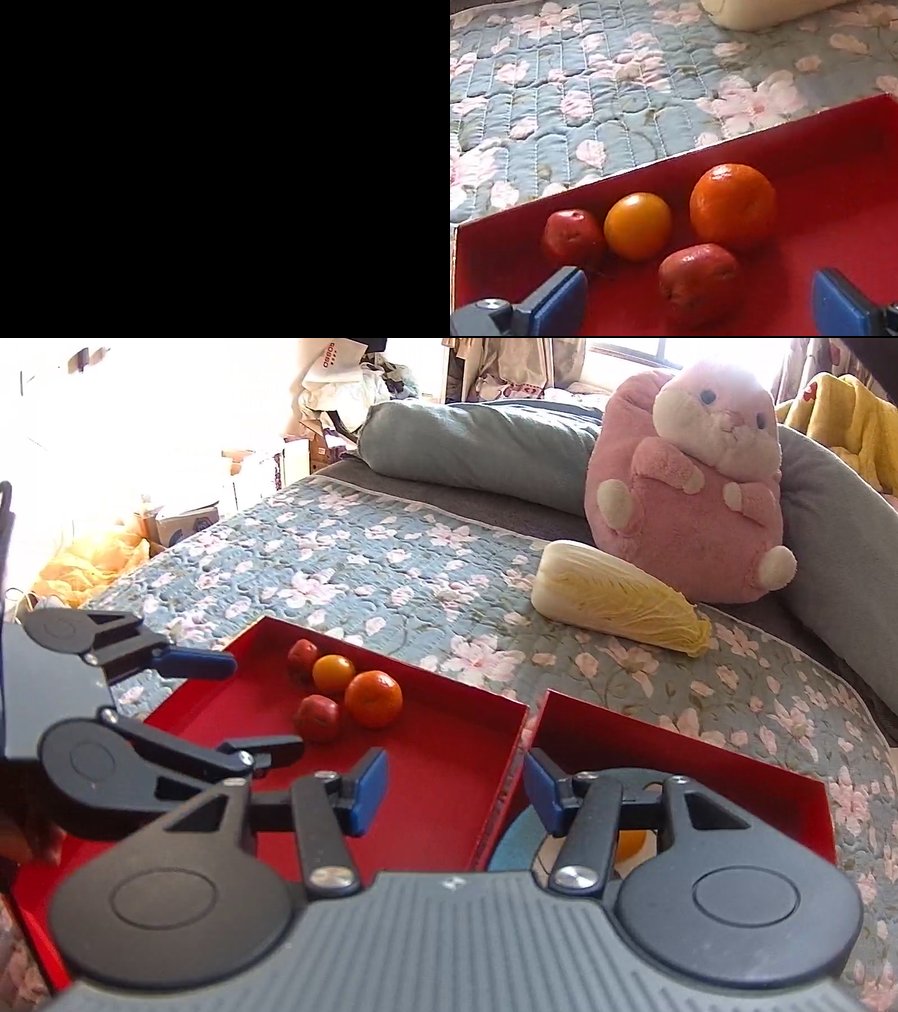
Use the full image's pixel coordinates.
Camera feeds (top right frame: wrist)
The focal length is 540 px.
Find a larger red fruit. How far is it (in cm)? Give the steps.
Position in the image: (701, 283)
Endpoints: (663, 298), (740, 269)
Apparent size = sqrt((740 - 663)**2 + (298 - 269)**2) = 82 px
Physical size ~ 3.3 cm
Depth = focal length * physical size / apparent size = 540 * 3.3 / 82 = 21.7 cm
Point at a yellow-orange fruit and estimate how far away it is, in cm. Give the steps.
Position in the image: (637, 226)
Endpoints: (603, 227), (672, 227)
Apparent size = 672 - 603 = 69 px
Physical size ~ 3.2 cm
Depth = focal length * physical size / apparent size = 540 * 3.2 / 69 = 25.0 cm
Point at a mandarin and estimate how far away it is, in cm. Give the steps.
Position in the image: (733, 196)
Endpoints: (689, 208), (776, 208)
Apparent size = 776 - 689 = 87 px
Physical size ~ 3.9 cm
Depth = focal length * physical size / apparent size = 540 * 3.9 / 87 = 24.2 cm
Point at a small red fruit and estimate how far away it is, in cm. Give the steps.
Position in the image: (572, 237)
Endpoints: (543, 233), (606, 242)
Apparent size = sqrt((606 - 543)**2 + (242 - 233)**2) = 64 px
Physical size ~ 3.0 cm
Depth = focal length * physical size / apparent size = 540 * 3.0 / 64 = 25.3 cm
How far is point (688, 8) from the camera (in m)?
0.46
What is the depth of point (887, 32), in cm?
39.0
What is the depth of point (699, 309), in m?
0.21
